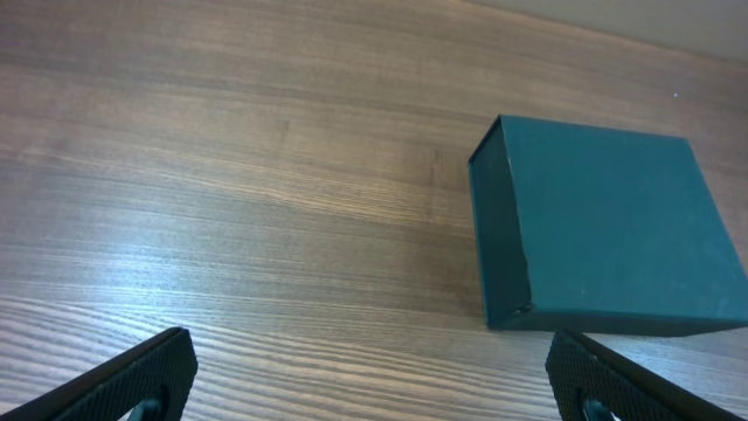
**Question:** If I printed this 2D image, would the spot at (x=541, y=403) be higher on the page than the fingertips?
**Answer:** No.

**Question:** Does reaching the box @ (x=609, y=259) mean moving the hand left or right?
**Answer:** To bring the tool in line with the box @ (x=609, y=259), nudge it right.

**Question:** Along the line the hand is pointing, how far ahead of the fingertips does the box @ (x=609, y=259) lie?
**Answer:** Along where the gripper points, the separation between its tips and the box @ (x=609, y=259) is 18.3 cm.

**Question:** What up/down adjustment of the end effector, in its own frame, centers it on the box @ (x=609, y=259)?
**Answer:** The up/down move of the end effector in its own frame that lines it up with the box @ (x=609, y=259) is 9.4 cm down.

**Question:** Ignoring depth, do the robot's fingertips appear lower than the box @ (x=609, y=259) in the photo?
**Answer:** Yes.

